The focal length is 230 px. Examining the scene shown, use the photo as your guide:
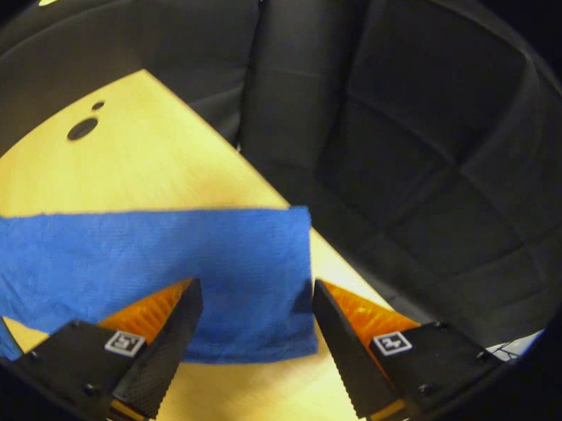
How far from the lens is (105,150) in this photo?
0.733 feet

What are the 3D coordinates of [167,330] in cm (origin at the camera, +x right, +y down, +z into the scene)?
(-5.0, 6.5, 8.1)

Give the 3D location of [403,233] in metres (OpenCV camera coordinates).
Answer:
(0.441, 0.096, 0.719)

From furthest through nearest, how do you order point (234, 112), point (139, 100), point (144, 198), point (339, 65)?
1. point (234, 112)
2. point (339, 65)
3. point (139, 100)
4. point (144, 198)

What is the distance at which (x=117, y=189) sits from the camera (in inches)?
7.94

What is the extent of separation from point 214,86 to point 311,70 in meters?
0.293

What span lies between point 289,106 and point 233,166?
512 mm

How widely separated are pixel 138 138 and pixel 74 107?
0.246 meters

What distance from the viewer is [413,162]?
533 mm

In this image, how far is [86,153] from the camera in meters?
0.213

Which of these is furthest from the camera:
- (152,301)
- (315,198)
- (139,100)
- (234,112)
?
(315,198)

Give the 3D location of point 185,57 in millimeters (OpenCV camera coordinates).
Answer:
(-216, -421, 388)

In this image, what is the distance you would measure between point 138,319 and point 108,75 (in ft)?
1.688

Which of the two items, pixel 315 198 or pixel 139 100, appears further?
pixel 315 198

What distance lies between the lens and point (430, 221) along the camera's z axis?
0.602 m

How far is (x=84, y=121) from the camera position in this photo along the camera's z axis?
0.241 metres

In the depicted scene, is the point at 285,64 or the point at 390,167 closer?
the point at 285,64

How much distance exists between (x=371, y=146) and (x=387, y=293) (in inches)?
24.54

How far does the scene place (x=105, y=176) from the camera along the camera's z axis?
0.206 meters

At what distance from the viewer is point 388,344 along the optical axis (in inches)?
2.71

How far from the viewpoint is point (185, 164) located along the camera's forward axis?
0.236 m

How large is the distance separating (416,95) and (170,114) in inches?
20.72

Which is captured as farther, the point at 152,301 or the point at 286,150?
the point at 286,150
